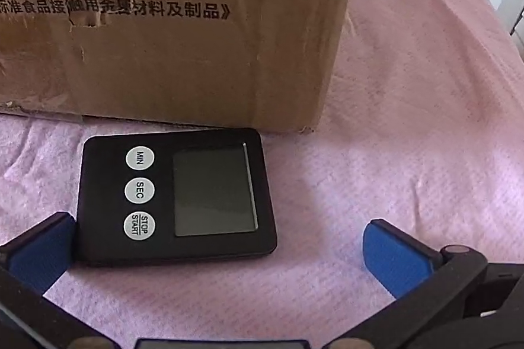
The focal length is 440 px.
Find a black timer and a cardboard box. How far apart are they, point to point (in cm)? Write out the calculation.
Black timer: at (163, 197), depth: about 15.3 cm
Cardboard box: at (215, 37), depth: about 13.9 cm
Offset in the image plane: about 5.7 cm
Depth offset = 15.3 - 13.9 = 1.4 cm
Distance = sqrt(offset in the image plane^2 + depth offset^2) = sqrt(5.7^2 + 1.4^2) = 5.9 cm
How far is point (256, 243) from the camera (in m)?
0.143
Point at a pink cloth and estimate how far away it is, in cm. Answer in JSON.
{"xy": [436, 135], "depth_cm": 18.1}
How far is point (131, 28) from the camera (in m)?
0.140
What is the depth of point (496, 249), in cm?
14.4
